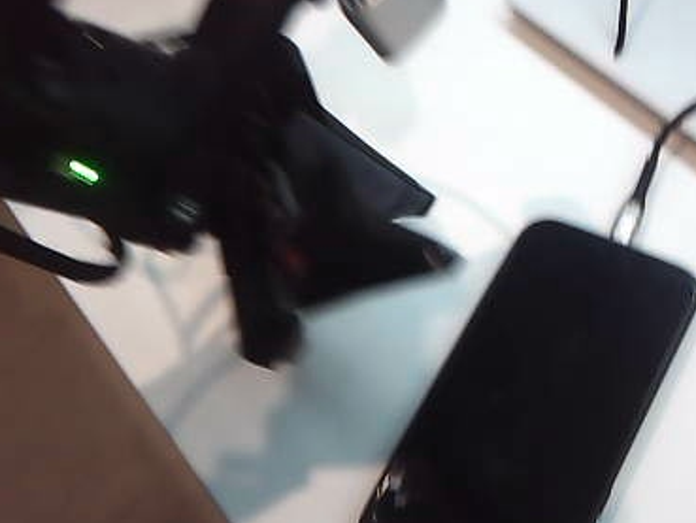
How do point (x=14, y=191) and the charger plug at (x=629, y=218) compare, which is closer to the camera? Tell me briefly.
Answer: Of point (x=14, y=191) and the charger plug at (x=629, y=218), nearest the camera position is point (x=14, y=191).
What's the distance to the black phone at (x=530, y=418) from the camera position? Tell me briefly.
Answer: The black phone at (x=530, y=418) lies at roughly 13 in from the camera.
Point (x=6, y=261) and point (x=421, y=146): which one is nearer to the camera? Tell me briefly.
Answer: Of point (x=6, y=261) and point (x=421, y=146), the one in front from the camera's view is point (x=421, y=146).
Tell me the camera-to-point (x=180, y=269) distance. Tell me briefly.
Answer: Measured from the camera, point (x=180, y=269) is 17 in away.
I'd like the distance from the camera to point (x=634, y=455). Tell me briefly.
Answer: The camera is separated from point (x=634, y=455) by 13 in.
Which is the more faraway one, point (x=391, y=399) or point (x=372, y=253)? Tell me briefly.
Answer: Of the two, point (x=391, y=399) and point (x=372, y=253), the farther is point (x=391, y=399).
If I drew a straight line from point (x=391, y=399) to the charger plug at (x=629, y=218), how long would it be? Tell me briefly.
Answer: The charger plug at (x=629, y=218) lies at a distance from point (x=391, y=399) of about 5 in.
